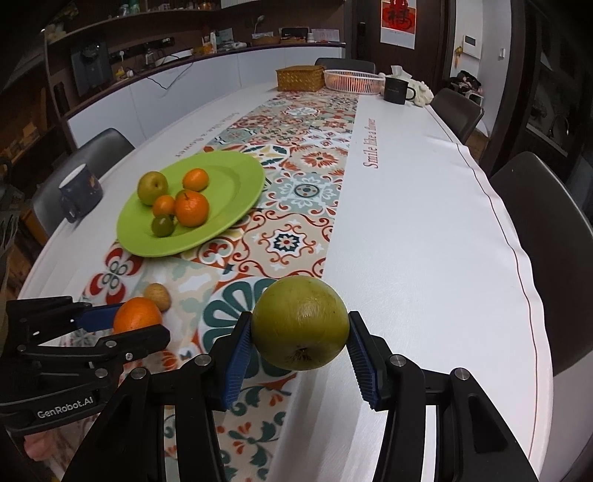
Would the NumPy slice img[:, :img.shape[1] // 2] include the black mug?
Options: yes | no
no

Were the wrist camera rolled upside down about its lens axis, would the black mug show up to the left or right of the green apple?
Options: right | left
left

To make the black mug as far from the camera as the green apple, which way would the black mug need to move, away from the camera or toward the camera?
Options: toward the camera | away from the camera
toward the camera

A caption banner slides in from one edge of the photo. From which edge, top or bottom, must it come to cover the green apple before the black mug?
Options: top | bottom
bottom

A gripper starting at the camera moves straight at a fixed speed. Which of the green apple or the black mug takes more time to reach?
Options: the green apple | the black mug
the black mug

